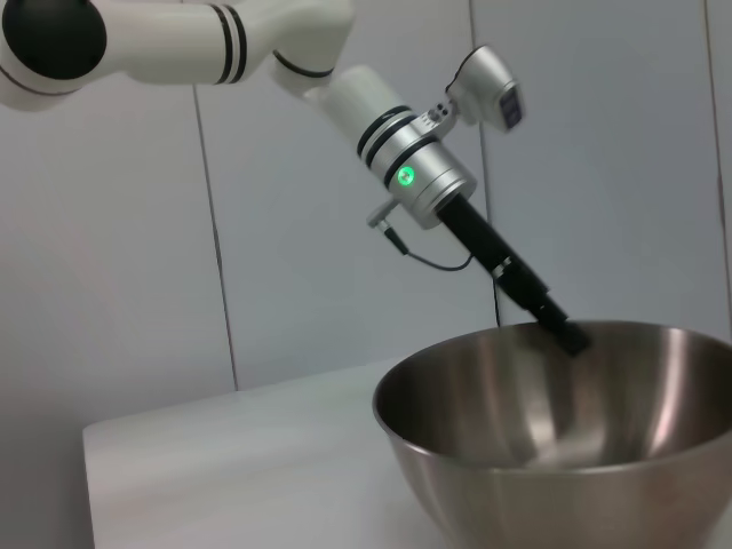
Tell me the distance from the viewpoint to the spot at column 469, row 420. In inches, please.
19.6 in from the camera.
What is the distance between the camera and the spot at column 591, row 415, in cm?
It's roughly 48.4 cm from the lens.
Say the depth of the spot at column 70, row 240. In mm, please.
Somewhere near 787 mm.
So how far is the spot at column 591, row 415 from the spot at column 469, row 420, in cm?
Around 8.4 cm, point to point.
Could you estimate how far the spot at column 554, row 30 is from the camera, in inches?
About 32.5 in from the camera.
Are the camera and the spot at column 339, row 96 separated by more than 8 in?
yes
